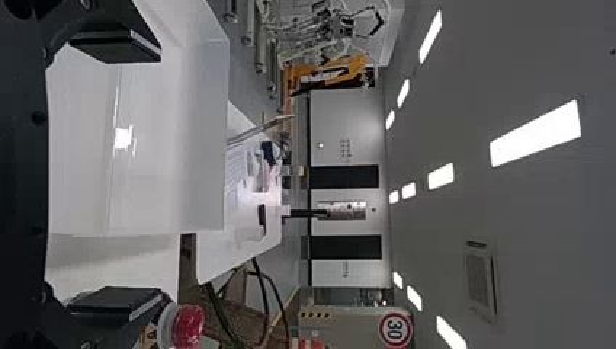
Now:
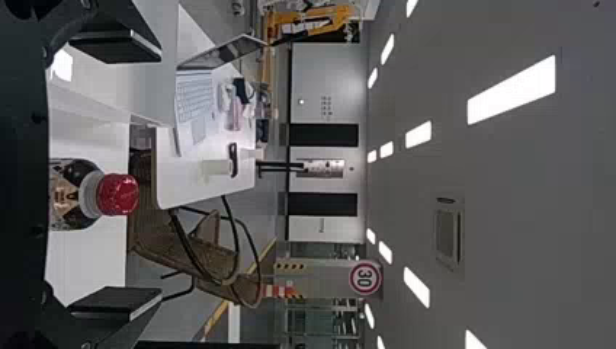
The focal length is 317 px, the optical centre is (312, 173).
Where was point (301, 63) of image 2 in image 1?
[319, 108]
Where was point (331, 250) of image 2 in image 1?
[357, 295]
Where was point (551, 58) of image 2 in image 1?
[572, 104]
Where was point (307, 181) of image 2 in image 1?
[329, 223]
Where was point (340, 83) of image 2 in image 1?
[358, 126]
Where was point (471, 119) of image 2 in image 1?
[495, 162]
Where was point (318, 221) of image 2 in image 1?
[342, 265]
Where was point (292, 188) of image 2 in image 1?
[314, 231]
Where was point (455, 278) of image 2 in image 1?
[494, 330]
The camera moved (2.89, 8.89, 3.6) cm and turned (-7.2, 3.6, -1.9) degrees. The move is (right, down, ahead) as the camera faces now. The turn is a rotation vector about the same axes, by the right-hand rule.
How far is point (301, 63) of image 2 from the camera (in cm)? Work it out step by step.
Match in image 1: (319, 108)
Lens distortion: small
Without the rotation = (319, 108) rotated by (7.2, -3.6, 1.9) degrees = (302, 65)
Shift in y = 65 - 63 = 2 px, too small to triangulate
Depth ~ 1050.1 cm
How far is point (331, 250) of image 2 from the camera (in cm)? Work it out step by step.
Match in image 1: (357, 295)
Lens distortion: small
Without the rotation = (357, 295) rotated by (7.2, -3.6, 1.9) degrees = (332, 252)
Shift in y = 252 - 250 = 2 px, too small to triangulate
Depth ~ 1047.5 cm
